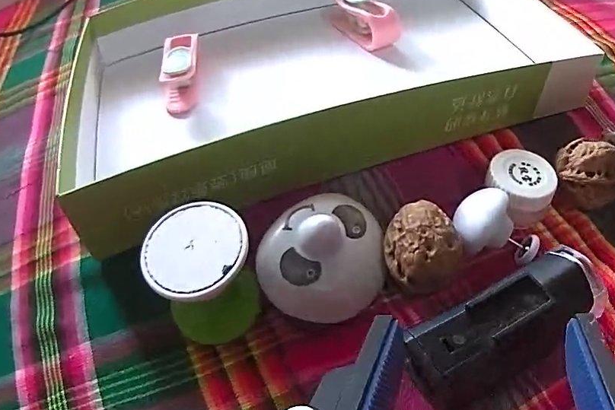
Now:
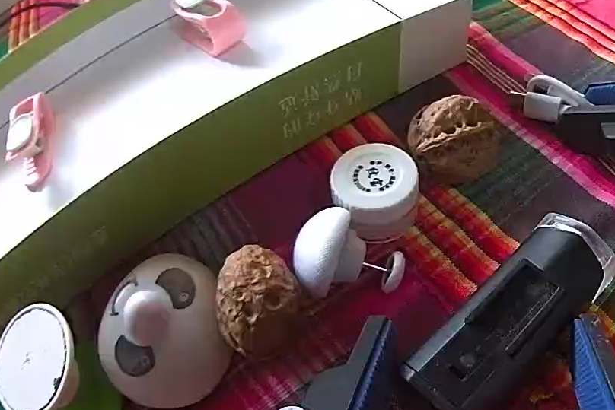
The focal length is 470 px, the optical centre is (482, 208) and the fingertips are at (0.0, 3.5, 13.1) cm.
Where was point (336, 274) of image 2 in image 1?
[492, 239]
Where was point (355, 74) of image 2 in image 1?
[510, 94]
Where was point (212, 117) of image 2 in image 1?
[384, 99]
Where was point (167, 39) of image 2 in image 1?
[316, 23]
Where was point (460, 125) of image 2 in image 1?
[599, 173]
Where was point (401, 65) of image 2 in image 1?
[541, 97]
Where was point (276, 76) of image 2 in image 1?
[445, 80]
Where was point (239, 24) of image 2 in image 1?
[397, 29]
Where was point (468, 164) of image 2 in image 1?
[593, 200]
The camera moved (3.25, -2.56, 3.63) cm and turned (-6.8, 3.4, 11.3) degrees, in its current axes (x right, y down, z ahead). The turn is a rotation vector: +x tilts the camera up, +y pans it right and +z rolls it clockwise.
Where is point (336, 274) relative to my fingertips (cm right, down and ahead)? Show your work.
Match in image 1: (492, 239)
Lens distortion: small
Without the rotation = (492, 239) rotated by (6.8, -3.4, -11.3) degrees = (465, 184)
Parallax in x = 465 - 336 = 129 px
Pixels from centre = 465 - 482 = -17 px
Depth = (focal length * move right - pixels from centre * move ahead) / parallax = (470 * 3.25 - (-17) * 3.63) / 129 = (1527.5 - (-61.71)) / 129 = 1589.21 / 129 = 12.3 cm
Right of the camera ≈ -4.0 cm
Down from the camera ≈ 1.8 cm
Offset = (right, down, depth) - fingertips = (-4.0, 1.8, 12.3) - (0.0, 3.5, 13.1) = (-4.0, -1.7, -0.8) cm
Would closing now pinch that exact spot? maybe
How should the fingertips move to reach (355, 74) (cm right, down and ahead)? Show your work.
Match in image 1: (510, 94)
Lens distortion: too large to triangulate
Depth ≈ 15.6 cm
Right of the camera ≈ -4.5 cm
Down from the camera ≈ -4.7 cm
Offset = (right, down, depth) - fingertips = (-4.5, -4.7, 15.6) - (0.0, 3.5, 13.1) = (-4.5, -8.2, 2.5) cm
Would closing now pinch that exact spot? no
